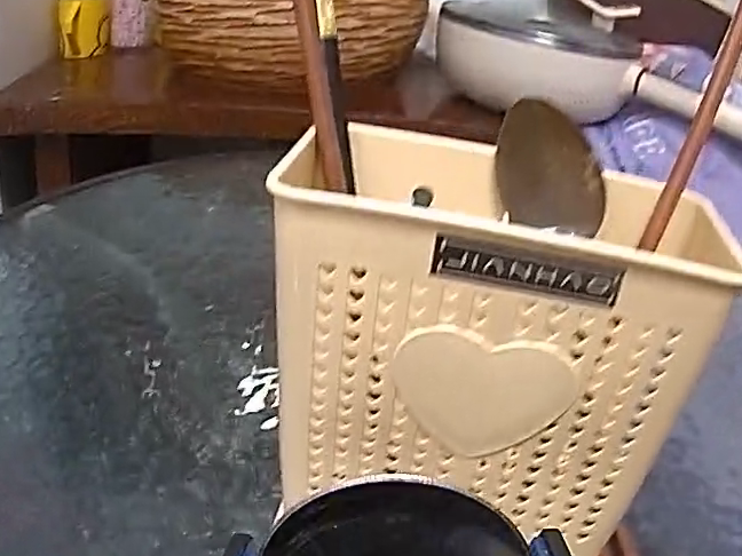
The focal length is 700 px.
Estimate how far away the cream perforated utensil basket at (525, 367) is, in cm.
21.2
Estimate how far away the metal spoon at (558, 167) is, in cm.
23.8
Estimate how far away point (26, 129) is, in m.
0.75
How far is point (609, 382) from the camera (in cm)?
20.5
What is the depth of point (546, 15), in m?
0.85
